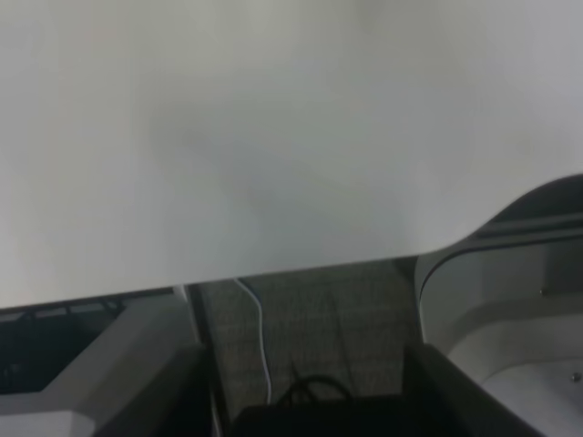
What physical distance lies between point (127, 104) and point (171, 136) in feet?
0.070

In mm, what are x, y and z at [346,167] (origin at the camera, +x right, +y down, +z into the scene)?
(22, -19, 219)

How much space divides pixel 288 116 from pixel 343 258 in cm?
6.2

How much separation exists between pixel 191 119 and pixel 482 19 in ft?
0.374

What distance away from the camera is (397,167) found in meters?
0.216

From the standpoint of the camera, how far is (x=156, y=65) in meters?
0.217

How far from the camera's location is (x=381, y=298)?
1026 millimetres

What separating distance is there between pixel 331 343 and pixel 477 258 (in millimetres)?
562

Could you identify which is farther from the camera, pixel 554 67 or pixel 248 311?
pixel 248 311

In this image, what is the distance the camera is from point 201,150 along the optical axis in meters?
0.224

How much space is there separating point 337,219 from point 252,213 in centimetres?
3.5

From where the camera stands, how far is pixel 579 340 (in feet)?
1.483

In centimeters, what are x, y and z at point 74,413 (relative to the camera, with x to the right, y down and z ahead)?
(-20.4, 18.8, 52.9)

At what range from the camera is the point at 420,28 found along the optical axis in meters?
0.202

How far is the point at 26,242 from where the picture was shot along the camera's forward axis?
24.7 centimetres

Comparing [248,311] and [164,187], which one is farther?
[248,311]

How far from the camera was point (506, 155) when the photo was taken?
0.209 meters

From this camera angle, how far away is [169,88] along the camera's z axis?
21.9 cm

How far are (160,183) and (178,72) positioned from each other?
0.046 meters

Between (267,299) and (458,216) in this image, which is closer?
(458,216)

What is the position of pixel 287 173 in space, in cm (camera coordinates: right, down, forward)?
(-0.1, -1.7, 22.3)
